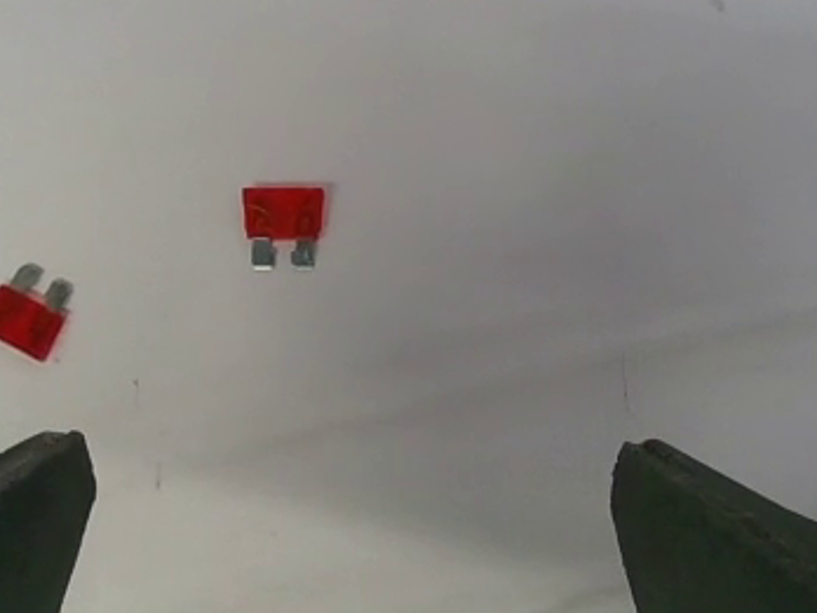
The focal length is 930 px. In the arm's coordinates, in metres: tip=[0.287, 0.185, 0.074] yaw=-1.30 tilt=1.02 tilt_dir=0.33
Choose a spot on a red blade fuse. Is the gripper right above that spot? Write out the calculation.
Red blade fuse: pixel (280, 212)
Spot straight below the gripper: (371, 463)
Gap right in the picture ≈ -0.021 m
Gap up in the picture ≈ 0.058 m
Picture right, in the arm's axes = (cos(yaw), sin(yaw)) = (cos(-1.30), sin(-1.30)) = (0.267, -0.964)
Picture up, in the arm's axes = (-sin(yaw), cos(yaw)) = (0.964, 0.267)
Move = gap right × picture right + gap up × picture up = -0.021 × (0.267, -0.964) + 0.058 × (0.964, 0.267) = (0.050, 0.036) m
New position = tip + move = (0.287, 0.185) + (0.050, 0.036) = (0.337, 0.221) m
Distance to move = √(0.050² + 0.036²) = 0.062 m
Lined up (within 0.02 m)? 0.062 ≥ 0.02, so no
